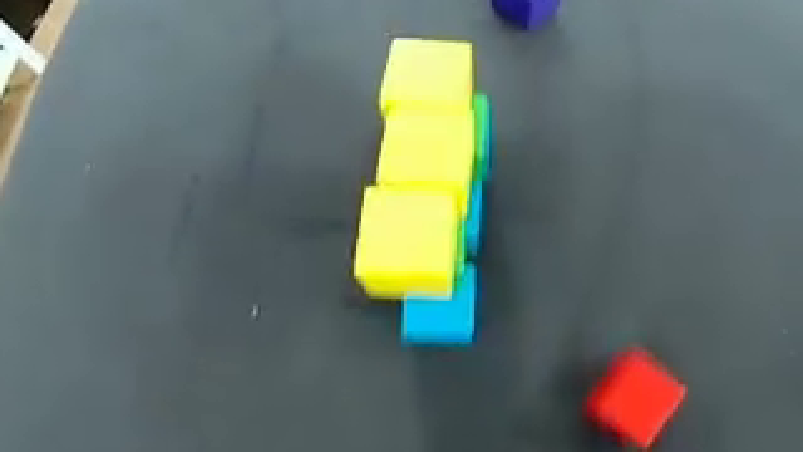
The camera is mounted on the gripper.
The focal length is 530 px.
the blue cube @ (430, 322) to the yellow cube @ (407, 242) straight line: 6 cm.
the blue cube @ (430, 322) compared to the yellow cube @ (407, 242), nearer: The yellow cube.
the yellow cube @ (407, 242) width, estimated: 3 cm.
the red cube @ (636, 398) depth from viewpoint: 20 cm.
